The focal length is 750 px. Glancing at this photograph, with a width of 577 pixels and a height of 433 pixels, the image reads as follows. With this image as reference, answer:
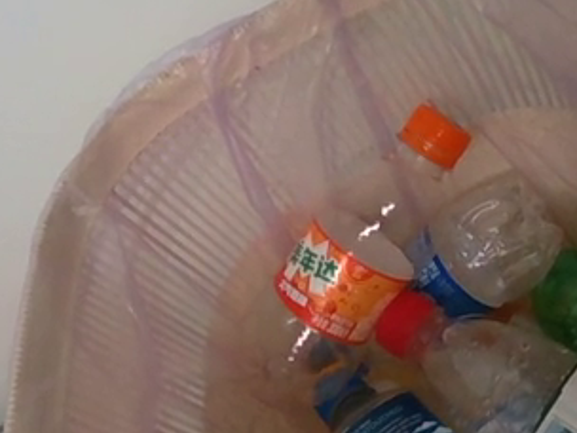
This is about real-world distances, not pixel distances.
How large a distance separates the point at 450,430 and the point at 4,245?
1.402 feet

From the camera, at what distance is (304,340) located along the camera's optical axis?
369 mm

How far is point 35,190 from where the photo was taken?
1.931ft

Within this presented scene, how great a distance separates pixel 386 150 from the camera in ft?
1.173

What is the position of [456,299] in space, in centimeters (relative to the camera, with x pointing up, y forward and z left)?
(-4.1, 36.6, -8.4)

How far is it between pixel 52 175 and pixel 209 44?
0.303 meters

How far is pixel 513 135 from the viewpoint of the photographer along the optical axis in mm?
354

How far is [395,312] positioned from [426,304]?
0.016 m

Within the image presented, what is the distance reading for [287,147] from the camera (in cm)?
35.4

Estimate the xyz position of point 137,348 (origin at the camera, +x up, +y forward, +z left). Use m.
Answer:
(-0.056, 0.321, 0.063)

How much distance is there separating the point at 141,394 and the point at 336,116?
5.81 inches

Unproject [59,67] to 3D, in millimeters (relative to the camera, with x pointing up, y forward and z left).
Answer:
(100, 516, 153)

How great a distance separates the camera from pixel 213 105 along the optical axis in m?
0.333

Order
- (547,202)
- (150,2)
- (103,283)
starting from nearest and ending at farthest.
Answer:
(103,283), (547,202), (150,2)

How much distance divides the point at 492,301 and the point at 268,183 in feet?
0.410

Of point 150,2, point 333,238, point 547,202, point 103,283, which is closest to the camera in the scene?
point 103,283

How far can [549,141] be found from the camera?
0.347m

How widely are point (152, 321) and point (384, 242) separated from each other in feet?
0.373

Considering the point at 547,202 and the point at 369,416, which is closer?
the point at 369,416

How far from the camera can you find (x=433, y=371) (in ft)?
1.141

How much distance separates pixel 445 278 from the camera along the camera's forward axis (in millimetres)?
367

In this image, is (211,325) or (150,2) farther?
(150,2)
